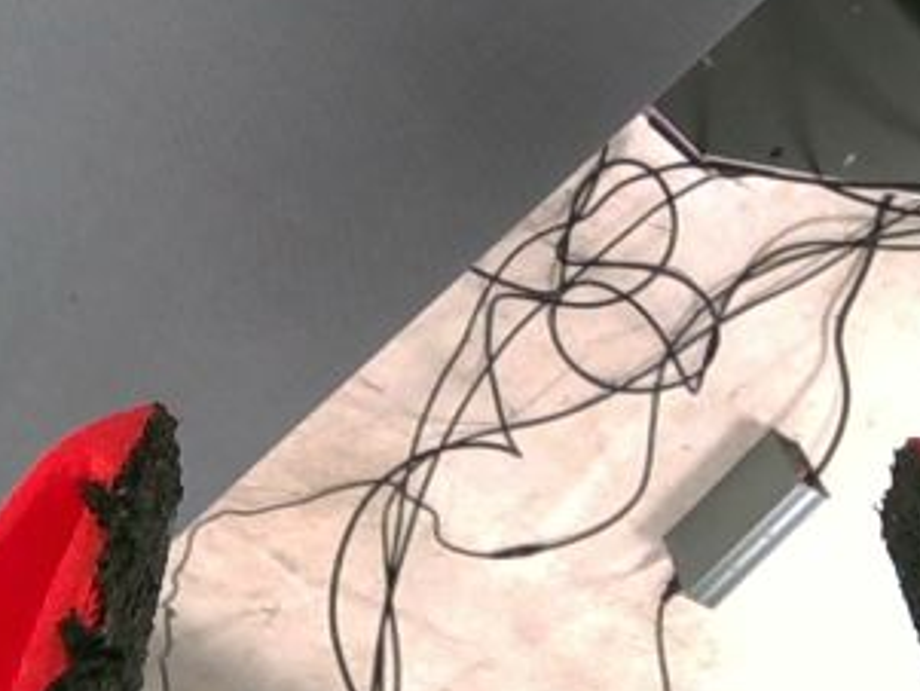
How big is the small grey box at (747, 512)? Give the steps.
Actual size: about 21.8 cm
Endpoints: (679, 581), (803, 457)
Size in pixels = sqrt((803 - 679)^2 + (581 - 457)^2) = 175 px
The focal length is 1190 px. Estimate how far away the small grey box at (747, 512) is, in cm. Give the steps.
Depth = focal length * actual size / size in pixels = 1190 * 21.8 / 175 = 148.2 cm
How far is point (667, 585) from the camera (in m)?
1.544
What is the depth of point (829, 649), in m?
1.635
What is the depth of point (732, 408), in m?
1.423
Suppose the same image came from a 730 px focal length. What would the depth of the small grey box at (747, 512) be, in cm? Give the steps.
Depth = focal length * actual size / size in pixels = 730 * 21.8 / 175 = 90.9 cm
